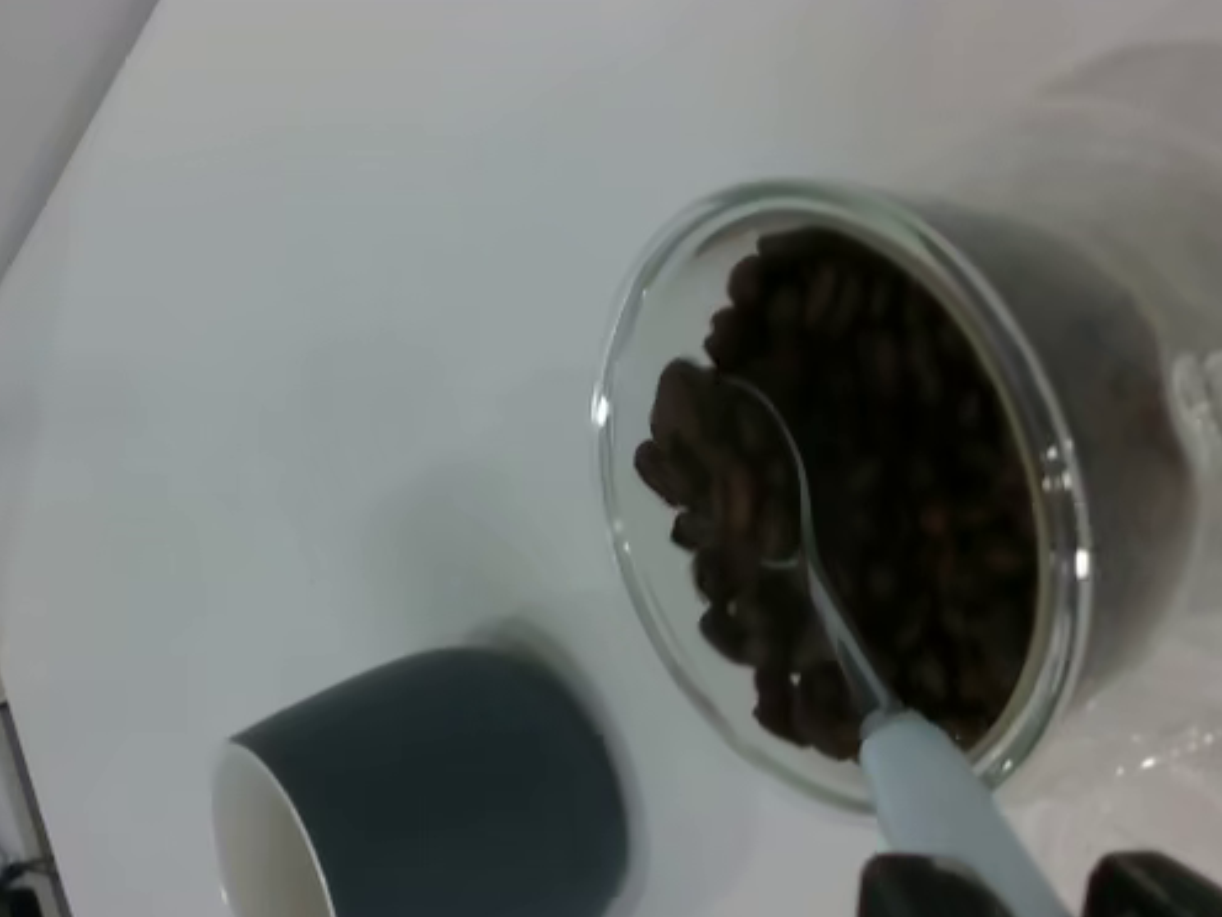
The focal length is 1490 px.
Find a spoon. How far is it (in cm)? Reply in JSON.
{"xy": [814, 592], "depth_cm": 21.4}
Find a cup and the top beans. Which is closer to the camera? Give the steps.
Cup: pixel (420, 839), depth ≈ 35.6 cm
Top beans: pixel (912, 518), depth ≈ 19.8 cm
Depths: 19.8 < 35.6
Answer: top beans
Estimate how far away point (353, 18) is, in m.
0.407
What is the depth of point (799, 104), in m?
0.282
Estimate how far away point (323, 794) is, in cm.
35.3
